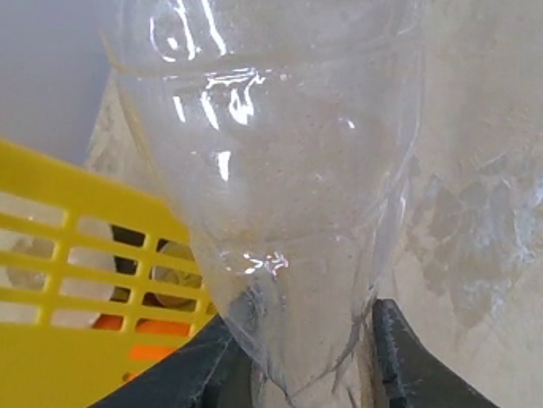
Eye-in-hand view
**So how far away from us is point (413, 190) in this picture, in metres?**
The depth is 0.366 metres.

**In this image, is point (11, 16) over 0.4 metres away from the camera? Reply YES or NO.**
YES

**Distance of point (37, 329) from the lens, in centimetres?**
The camera is 29.7 centimetres from point (37, 329).

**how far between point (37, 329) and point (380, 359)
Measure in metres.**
Close to 0.234 metres.

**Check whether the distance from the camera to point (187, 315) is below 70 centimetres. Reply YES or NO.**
YES

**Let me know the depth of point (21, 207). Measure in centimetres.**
About 29.2 centimetres.

